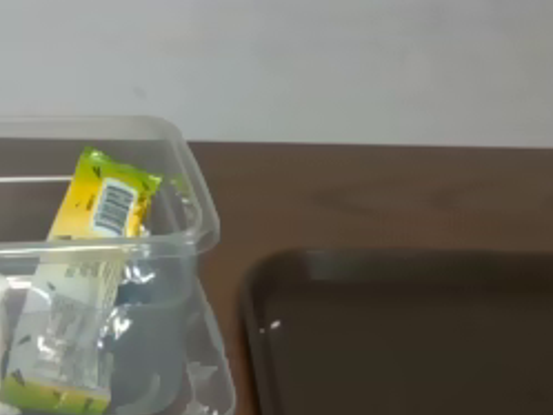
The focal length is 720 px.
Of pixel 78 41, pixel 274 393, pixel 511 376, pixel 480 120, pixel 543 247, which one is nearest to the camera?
pixel 274 393

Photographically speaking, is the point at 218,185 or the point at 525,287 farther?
the point at 218,185

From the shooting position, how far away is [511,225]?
536 mm

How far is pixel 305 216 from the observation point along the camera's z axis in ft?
1.685

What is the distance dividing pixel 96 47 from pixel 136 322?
319 millimetres

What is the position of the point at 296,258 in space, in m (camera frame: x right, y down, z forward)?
(0.011, 0.032, 0.440)

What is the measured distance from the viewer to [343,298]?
0.426 meters

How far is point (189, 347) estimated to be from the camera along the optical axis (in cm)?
36.5

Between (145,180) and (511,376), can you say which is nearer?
(145,180)

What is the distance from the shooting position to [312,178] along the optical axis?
0.569 m

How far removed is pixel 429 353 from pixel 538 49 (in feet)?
1.152

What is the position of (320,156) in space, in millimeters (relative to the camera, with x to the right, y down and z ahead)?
(36, -41, 609)

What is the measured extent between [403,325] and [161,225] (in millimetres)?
156

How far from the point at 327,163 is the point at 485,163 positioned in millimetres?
139

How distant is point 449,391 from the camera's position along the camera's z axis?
1.201ft

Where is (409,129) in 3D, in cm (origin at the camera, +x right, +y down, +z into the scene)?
(11.5, -6.7, 64.7)

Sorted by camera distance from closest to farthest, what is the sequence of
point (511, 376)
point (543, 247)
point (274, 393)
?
point (274, 393) → point (511, 376) → point (543, 247)

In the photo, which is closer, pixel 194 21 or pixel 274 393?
pixel 274 393

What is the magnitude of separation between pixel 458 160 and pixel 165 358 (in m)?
0.382

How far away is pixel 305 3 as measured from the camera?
57.8cm

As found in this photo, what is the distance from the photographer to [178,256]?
0.935ft

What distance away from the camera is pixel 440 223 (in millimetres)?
528

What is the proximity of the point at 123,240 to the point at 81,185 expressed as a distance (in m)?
0.078
